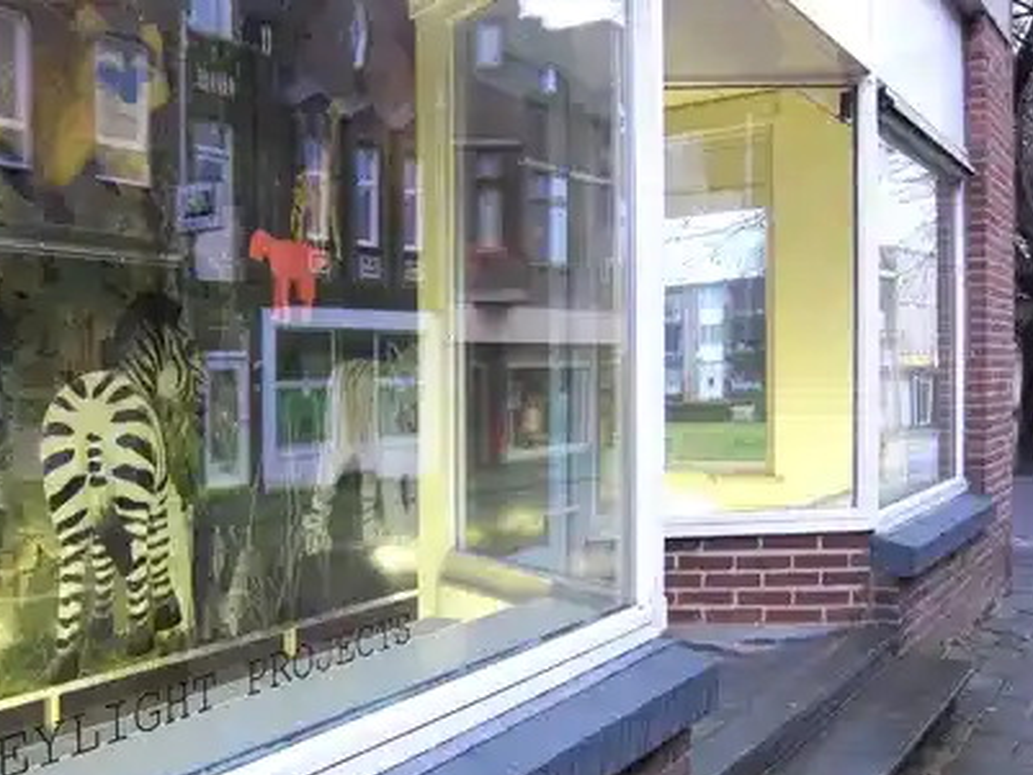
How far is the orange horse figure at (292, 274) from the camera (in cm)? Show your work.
Endpoints: (283, 238), (283, 311)
Real span: about 21.2 cm
Apparent span = 311 - 238 = 73 px
Focal length: about 1370 px
Distance = focal length * real span / apparent span = 1370 * 21.2 / 73 = 397.9 cm
